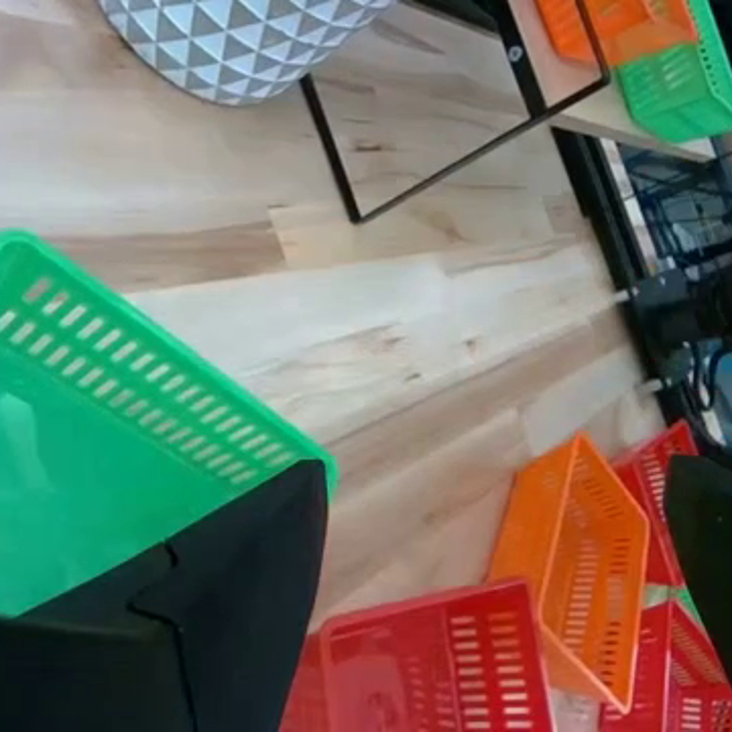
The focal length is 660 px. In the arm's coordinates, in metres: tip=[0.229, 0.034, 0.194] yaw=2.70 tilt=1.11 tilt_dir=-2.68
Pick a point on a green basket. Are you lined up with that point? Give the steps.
Green basket: pixel (3, 448)
Spot straight below the gripper: (5, 584)
Error right in the picture: about -0.013 m
Error up in the picture: about 0.047 m
Picture right, in the arm's axes = (cos(yaw), sin(yaw)) = (cos(2.70), sin(2.70)) = (-0.904, 0.427)
Picture up, in the arm's axes = (-sin(yaw), cos(yaw)) = (-0.427, -0.904)
Move = error right * picture right + error up * picture up = -0.013 * (-0.904, 0.427) + 0.047 * (-0.427, -0.904) = (-0.008, -0.048) m
Goal = tip + move = (0.229, 0.034) + (-0.008, -0.048) = (0.221, -0.014) m
Length of the move = sqrt((-0.008)^2 + (-0.048)^2) = 0.049 m
Lined up (within 0.02 m)? 0.049 >= 0.02, so no
